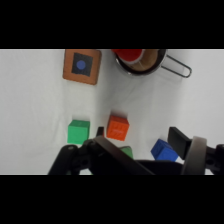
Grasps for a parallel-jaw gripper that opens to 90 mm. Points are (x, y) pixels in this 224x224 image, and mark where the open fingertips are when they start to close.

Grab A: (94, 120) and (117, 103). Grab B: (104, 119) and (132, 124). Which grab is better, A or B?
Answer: B

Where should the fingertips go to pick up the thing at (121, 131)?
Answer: [[105, 124], [128, 129]]

